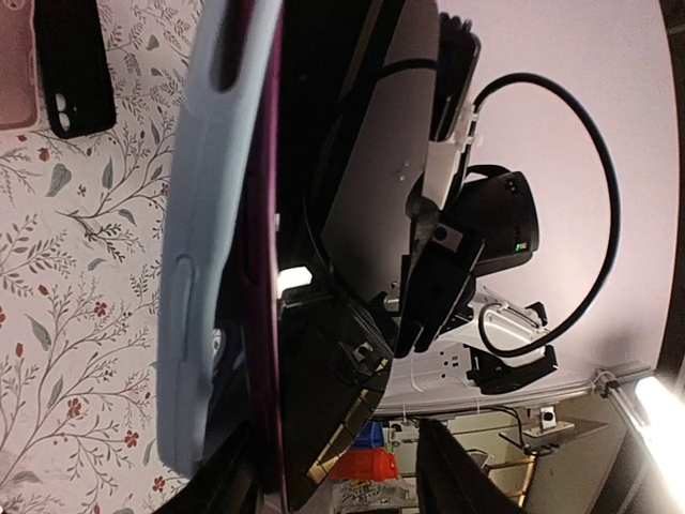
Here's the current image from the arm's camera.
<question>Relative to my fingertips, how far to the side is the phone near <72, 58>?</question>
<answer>My estimate is 23.4 centimeters to the left.</answer>
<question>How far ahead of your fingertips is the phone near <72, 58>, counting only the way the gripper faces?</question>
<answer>21.6 centimeters in the pointing direction.</answer>
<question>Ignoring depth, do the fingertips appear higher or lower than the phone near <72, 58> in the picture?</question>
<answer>The fingertips are lower in the picture.</answer>
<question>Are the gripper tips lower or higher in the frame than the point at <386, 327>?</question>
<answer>The gripper tips are lower in the frame.</answer>
